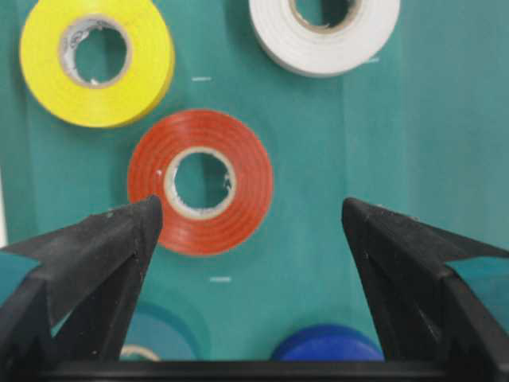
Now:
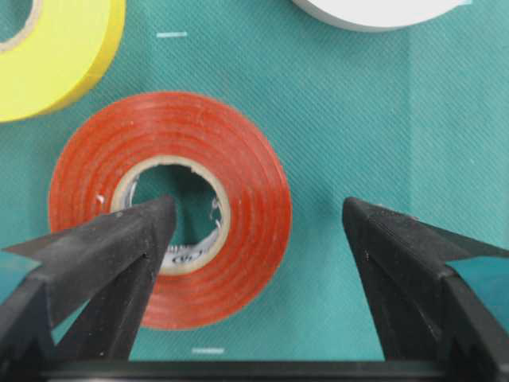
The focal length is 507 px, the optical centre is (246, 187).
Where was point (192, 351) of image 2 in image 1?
[210, 278]
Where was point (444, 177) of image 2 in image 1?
[368, 165]
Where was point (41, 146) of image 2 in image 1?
[120, 145]
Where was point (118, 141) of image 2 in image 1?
[171, 138]
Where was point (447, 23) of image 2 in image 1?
[365, 72]
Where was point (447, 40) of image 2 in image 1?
[365, 82]
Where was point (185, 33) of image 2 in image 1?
[209, 78]
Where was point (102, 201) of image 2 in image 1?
[159, 174]
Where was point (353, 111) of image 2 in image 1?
[310, 124]
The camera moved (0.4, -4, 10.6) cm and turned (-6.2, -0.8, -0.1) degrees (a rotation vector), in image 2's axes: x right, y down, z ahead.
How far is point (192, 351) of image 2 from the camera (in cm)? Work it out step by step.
Same point in image 1: (210, 278)
Lens distortion: small
Without the rotation = (210, 278) rotated by (6.2, 0.8, 0.1) degrees = (217, 222)
Parallax in y = 222 - 351 = -129 px
Pixels from centre = 222 - 187 = 35 px
Depth = (focal length * move down - pixels from centre * move ahead) / parallax = (507 * (-4) - 35 * 10.6) / (-129) = (-2028 - 371) / (-129) = -2399 / (-129) = 18.6 cm
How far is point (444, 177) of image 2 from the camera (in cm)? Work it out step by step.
Same point in image 1: (368, 165)
Lens distortion: small
Without the rotation = (368, 165) rotated by (6.2, 0.8, 0.1) degrees = (377, 110)
Parallax in x = 377 - 444 = -67 px
Pixels from centre = 377 - 246 = 131 px
Depth = (focal length * move right - pixels from centre * move ahead) / parallax = (507 * 0.4 - 131 * 10.6) / (-67) = (202.8 - 1388.6) / (-67) = -1185.8 / (-67) = 17.7 cm
